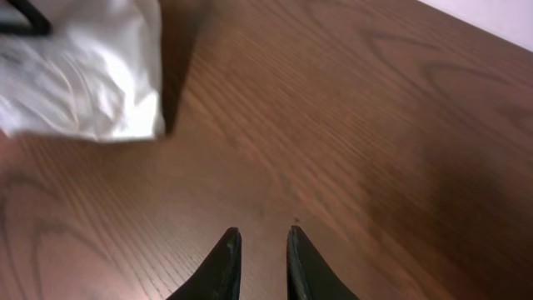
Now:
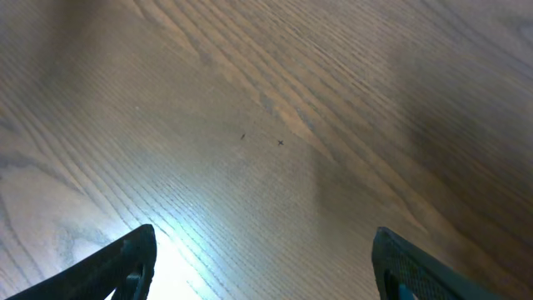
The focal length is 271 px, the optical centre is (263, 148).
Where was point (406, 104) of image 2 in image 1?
[416, 187]
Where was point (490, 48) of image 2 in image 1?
[492, 136]
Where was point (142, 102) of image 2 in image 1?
[173, 177]
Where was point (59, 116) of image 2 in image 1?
[99, 187]
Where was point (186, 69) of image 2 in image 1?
[213, 148]
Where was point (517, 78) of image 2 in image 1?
[523, 165]
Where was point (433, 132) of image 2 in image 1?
[444, 215]
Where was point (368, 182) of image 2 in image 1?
[383, 264]
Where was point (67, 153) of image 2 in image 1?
[101, 222]
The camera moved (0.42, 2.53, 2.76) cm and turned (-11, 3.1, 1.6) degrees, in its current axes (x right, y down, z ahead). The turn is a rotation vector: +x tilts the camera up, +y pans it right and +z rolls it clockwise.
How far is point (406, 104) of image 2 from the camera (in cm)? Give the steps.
Match in image 1: (416, 187)
Lens distortion: small
Without the rotation = (416, 187) rotated by (11, -3.1, -1.6) degrees = (396, 130)
Parallax in y = 130 - 104 = 26 px
Pixels from centre = 130 - 148 = -18 px
Depth = (focal length × move down - pixels from centre × move ahead) / parallax = (271 × 2.53 - (-18) × 2.76) / 26 = (685.63 - (-49.68)) / 26 = 735.31 / 26 = 28.3 cm
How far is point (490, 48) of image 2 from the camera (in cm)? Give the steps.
Match in image 1: (492, 136)
Lens distortion: small
Without the rotation = (492, 136) rotated by (11, -3.1, -1.6) degrees = (473, 78)
Parallax in y = 78 - 48 = 30 px
Pixels from centre = 78 - 148 = -70 px
Depth = (focal length × move down - pixels from centre × move ahead) / parallax = (271 × 2.53 - (-70) × 2.76) / 30 = (685.63 - (-193.2)) / 30 = 878.83 / 30 = 29.3 cm
